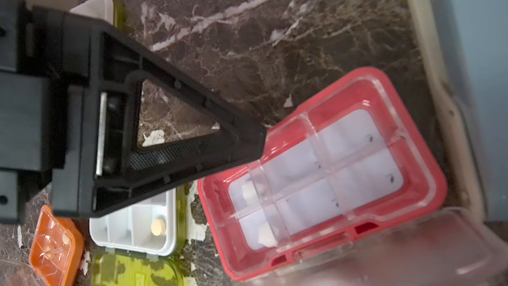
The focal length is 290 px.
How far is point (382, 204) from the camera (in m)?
0.136
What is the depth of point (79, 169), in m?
0.104
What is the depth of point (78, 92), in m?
0.097
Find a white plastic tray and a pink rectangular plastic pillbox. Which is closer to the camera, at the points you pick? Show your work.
White plastic tray: pixel (119, 230), depth: about 22.3 cm
Pink rectangular plastic pillbox: pixel (345, 176), depth: about 14.7 cm
Comparison: 14.7 < 22.3
Closer to the camera: pink rectangular plastic pillbox
